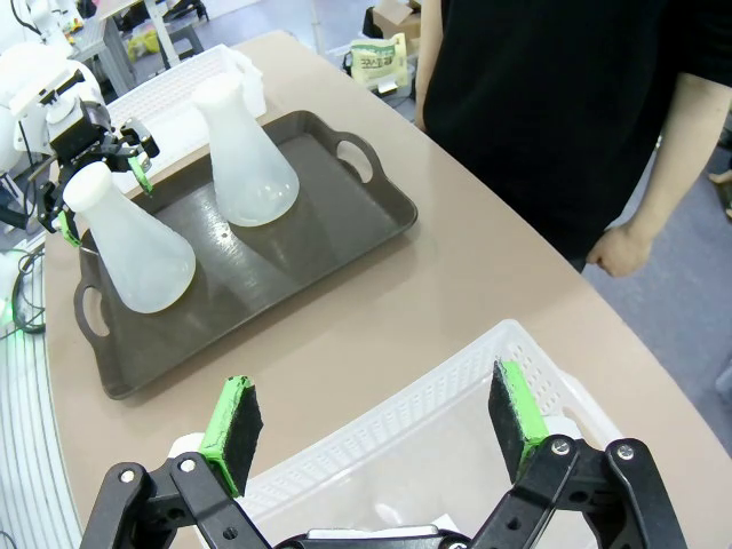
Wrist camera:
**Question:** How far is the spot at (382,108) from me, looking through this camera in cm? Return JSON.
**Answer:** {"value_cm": 59.2}

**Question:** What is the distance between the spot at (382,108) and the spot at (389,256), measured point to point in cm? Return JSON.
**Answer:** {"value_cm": 28.2}

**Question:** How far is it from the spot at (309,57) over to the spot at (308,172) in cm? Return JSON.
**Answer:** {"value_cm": 35.3}

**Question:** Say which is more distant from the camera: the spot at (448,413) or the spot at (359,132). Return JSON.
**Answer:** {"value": "spot at (359,132)"}

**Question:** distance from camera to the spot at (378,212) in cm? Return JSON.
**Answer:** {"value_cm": 46.9}

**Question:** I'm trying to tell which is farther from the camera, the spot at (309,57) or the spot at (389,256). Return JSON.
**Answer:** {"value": "spot at (309,57)"}

